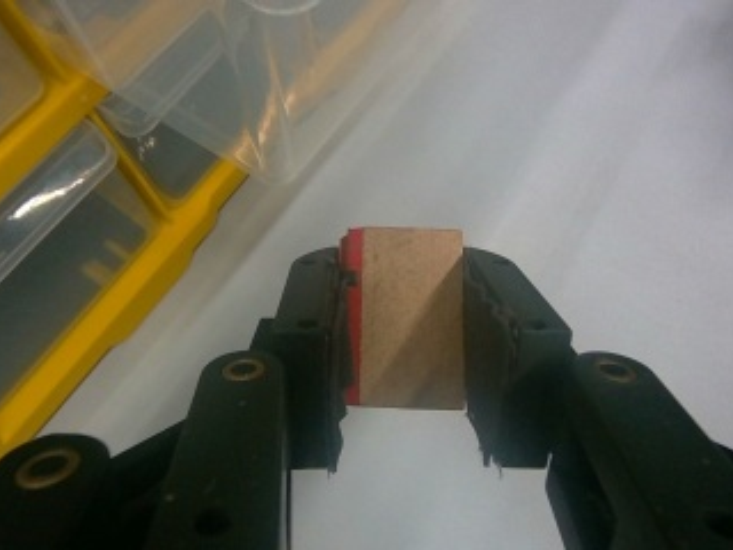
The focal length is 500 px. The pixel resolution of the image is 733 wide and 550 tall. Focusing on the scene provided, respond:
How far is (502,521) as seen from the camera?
8.72 inches

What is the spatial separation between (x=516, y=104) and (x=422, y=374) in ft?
0.86

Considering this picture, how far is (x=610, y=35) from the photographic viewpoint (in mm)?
326

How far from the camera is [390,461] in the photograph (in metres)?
0.23

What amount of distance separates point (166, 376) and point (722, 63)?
0.38 meters

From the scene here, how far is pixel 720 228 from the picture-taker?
0.28 metres

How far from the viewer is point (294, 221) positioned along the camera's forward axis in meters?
0.28

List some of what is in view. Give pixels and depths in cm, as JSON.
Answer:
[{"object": "small wooden block", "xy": [408, 317], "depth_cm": 8.9}]

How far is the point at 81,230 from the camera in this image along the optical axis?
19.8cm

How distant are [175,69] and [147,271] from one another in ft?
0.33

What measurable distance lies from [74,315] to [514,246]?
220 millimetres

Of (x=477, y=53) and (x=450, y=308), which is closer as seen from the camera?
(x=450, y=308)

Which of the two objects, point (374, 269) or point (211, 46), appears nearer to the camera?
point (374, 269)

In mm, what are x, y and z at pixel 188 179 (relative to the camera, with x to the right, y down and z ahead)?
(-88, -47, 243)

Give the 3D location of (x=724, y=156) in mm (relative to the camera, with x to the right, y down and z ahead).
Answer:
(208, -68, 291)

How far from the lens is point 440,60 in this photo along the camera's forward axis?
12.57 inches

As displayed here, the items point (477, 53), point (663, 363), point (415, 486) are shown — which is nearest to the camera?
point (415, 486)

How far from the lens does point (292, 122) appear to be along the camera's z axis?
0.949 ft
